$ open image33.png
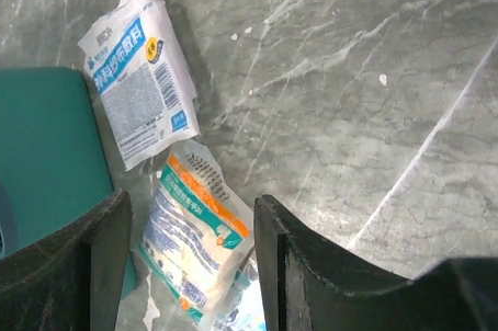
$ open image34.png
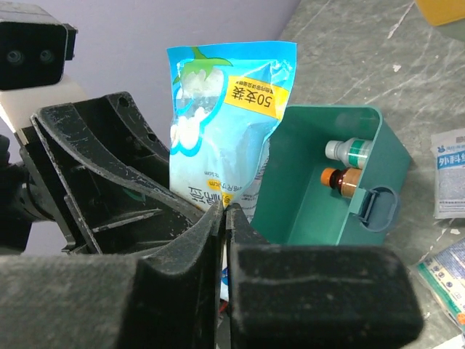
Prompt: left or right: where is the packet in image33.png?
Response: left

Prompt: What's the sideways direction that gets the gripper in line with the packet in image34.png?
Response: right

